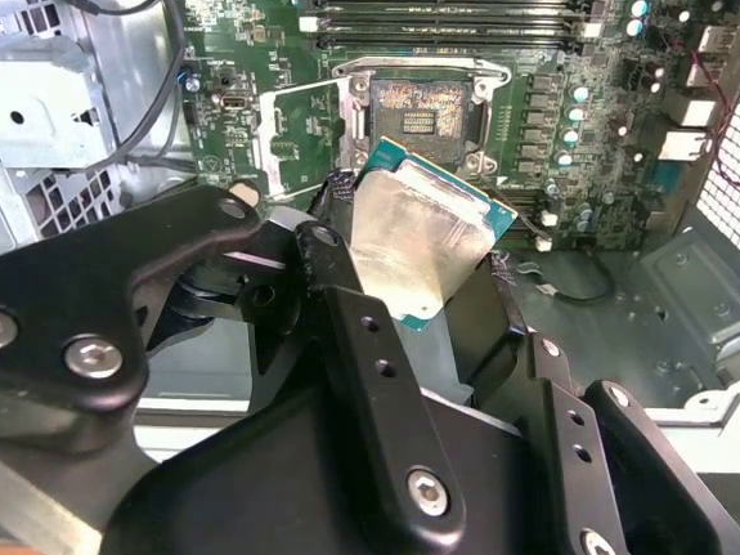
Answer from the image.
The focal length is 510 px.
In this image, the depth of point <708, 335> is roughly 247 millimeters.
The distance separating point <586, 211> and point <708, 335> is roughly 114 millimeters.
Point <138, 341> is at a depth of 68 millimeters.
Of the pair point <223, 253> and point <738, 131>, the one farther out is point <738, 131>.
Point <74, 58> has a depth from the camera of 227 millimeters.
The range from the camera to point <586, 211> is 333 millimeters.
